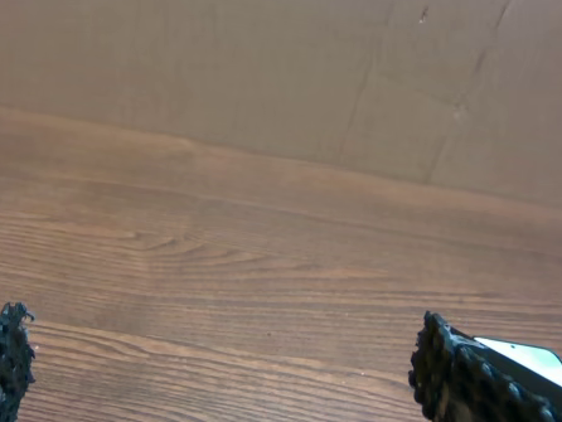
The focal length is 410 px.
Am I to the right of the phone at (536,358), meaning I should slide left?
No
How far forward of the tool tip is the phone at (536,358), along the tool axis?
Approx. 174 mm
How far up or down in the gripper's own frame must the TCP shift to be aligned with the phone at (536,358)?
Down by 199 mm
